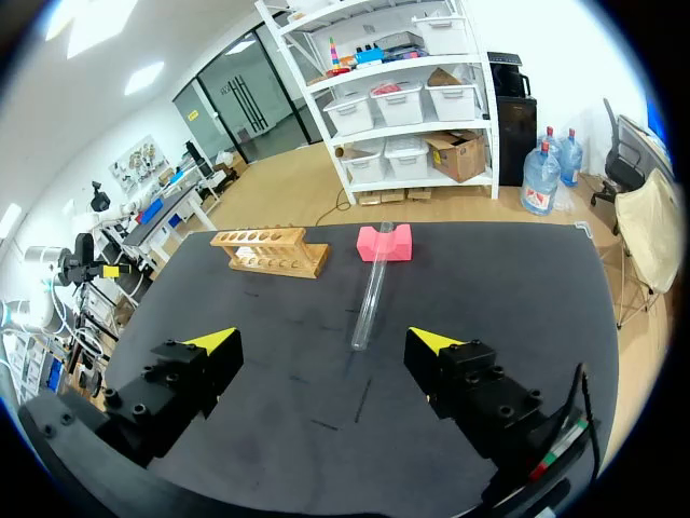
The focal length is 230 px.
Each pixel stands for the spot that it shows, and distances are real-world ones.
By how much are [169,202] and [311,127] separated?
2.529 meters

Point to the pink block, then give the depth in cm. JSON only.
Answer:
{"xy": [385, 244], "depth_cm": 34.1}

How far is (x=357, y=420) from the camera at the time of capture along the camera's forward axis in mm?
208

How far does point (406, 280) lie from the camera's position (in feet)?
1.042

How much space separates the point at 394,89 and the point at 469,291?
4.100 ft

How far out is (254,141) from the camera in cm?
376.3

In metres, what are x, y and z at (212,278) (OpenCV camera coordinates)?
(-0.286, 0.067, 0.501)

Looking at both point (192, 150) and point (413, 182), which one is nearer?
point (413, 182)

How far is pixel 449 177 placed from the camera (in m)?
1.368

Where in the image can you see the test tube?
(372,289)

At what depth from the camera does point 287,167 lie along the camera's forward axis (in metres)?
3.074

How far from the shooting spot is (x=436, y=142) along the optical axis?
1.198 meters

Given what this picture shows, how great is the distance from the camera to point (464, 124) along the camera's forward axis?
101.1 centimetres

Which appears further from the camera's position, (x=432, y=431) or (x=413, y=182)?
(x=413, y=182)

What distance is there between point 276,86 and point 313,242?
3.575 meters

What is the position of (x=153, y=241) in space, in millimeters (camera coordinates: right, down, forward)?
(-1354, -78, 1363)

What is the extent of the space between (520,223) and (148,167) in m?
5.531

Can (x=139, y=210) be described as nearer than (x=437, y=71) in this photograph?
No

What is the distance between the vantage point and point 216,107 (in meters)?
3.316
